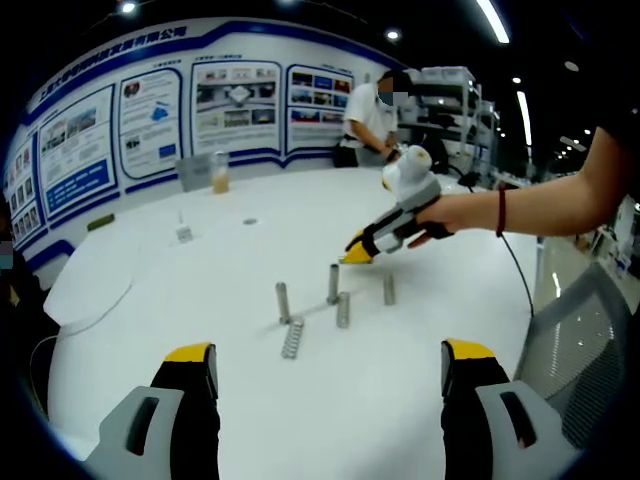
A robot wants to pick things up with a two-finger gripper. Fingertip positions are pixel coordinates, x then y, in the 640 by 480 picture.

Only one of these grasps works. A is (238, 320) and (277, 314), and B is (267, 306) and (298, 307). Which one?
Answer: B

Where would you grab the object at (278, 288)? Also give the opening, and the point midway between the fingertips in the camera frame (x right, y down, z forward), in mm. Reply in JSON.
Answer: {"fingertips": [[273, 304], [293, 305]], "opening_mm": 24, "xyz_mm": [-49, 69, 236]}

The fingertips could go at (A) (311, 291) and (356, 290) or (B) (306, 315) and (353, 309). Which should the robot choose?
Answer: A

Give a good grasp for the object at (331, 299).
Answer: [[314, 288], [352, 289]]

